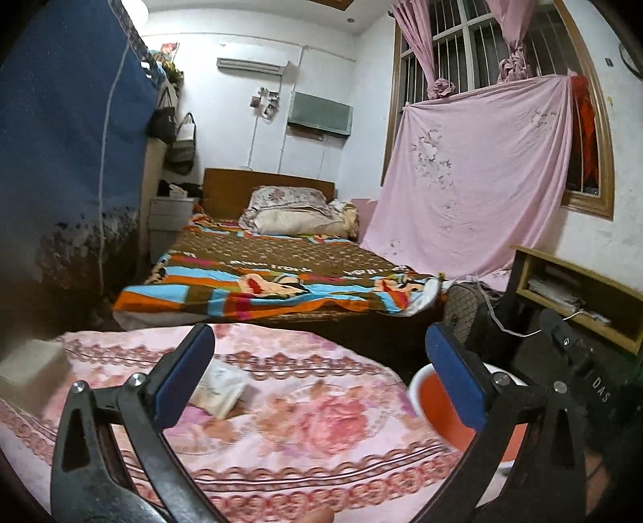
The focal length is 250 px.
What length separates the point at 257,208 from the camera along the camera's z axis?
2.08m

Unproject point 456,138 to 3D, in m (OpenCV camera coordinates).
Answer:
(0.857, -0.730, 1.222)

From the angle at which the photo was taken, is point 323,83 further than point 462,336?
Yes

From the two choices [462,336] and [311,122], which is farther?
[311,122]

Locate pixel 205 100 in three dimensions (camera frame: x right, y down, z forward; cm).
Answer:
(-118.1, -165.2, 203.9)

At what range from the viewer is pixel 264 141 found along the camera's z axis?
239.2cm

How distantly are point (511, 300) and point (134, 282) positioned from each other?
6.847 ft

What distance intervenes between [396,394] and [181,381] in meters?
0.27

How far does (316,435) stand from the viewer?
0.641 ft

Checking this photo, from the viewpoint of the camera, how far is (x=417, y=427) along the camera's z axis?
0.669ft

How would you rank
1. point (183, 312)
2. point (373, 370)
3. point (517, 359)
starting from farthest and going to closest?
point (517, 359) → point (183, 312) → point (373, 370)

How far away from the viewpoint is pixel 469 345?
2.462 feet

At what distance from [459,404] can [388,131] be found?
2181 millimetres

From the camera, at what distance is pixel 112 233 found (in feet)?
3.24

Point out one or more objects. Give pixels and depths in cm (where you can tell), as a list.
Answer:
- pink floral cloth (306, 423): 20.9 cm
- blue fabric wardrobe (60, 161)
- pale crumpled packet (221, 388): 22.1 cm
- striped blanket (273, 282): 94.2 cm

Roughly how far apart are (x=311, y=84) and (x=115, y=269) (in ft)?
8.74

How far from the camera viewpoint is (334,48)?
7.511ft

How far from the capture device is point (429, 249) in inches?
55.51
